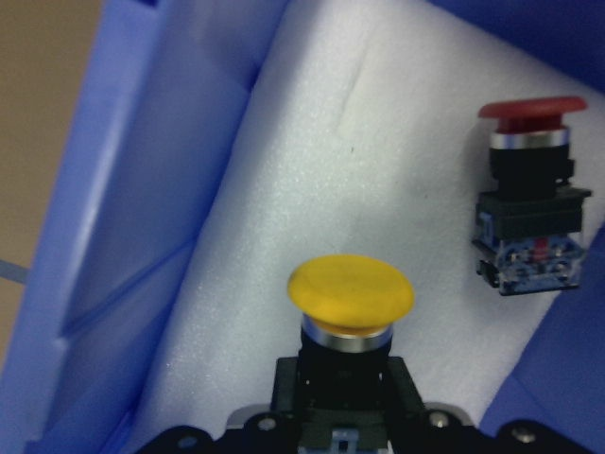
the yellow button seen at (357, 292) measured width = 37 mm
the foam seen at (360, 158) / the yellow button seen at (357, 292) distance = 84 mm
